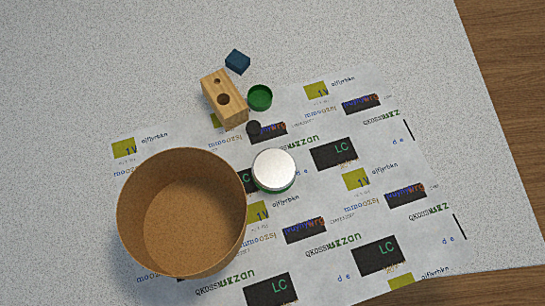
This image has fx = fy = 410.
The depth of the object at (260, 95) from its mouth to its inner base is 2.1 cm.
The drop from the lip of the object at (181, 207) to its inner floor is 14.1 cm.
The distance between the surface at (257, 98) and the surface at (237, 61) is 8.9 cm.
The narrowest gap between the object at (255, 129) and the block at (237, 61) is 11.4 cm.
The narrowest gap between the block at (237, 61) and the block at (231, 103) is 3.3 cm.
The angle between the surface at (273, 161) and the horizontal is 0°.
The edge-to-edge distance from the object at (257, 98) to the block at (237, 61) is 4.6 cm.
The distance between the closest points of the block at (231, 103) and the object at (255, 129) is 0.8 cm.
